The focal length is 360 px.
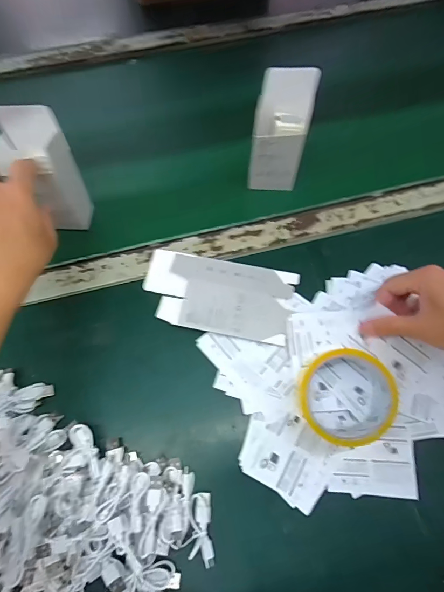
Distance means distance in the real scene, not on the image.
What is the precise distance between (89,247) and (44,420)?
0.235 m

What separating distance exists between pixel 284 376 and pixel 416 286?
0.168 m

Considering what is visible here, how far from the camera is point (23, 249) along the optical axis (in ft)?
1.104

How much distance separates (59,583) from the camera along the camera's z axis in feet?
1.023

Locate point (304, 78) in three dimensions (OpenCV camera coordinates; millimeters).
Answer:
(93, -246, 410)

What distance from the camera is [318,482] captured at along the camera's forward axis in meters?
0.375

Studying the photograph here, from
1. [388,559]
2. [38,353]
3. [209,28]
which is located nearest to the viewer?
[388,559]

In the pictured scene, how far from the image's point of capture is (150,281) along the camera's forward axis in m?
0.457

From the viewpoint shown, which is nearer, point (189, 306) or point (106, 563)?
point (106, 563)

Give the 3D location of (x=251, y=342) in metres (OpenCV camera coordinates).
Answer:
(0.035, 0.055, 0.427)

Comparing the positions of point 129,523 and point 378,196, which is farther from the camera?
point 378,196

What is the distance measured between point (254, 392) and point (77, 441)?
18.9cm

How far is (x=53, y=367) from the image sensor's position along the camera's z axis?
1.368ft

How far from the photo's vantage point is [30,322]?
16.81 inches

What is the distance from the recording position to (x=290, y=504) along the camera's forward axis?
36.5cm

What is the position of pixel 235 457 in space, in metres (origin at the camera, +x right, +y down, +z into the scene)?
(0.015, 0.171, 0.383)

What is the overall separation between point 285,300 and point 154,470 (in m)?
0.237

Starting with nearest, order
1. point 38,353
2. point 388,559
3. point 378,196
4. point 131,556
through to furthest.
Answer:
point 131,556 → point 388,559 → point 38,353 → point 378,196

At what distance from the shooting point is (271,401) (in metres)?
0.400

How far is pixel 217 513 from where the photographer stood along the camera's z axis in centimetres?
36.1

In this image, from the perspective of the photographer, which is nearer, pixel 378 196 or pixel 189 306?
pixel 189 306

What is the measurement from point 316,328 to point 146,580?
29.9 cm

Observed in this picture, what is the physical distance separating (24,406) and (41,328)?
89 mm
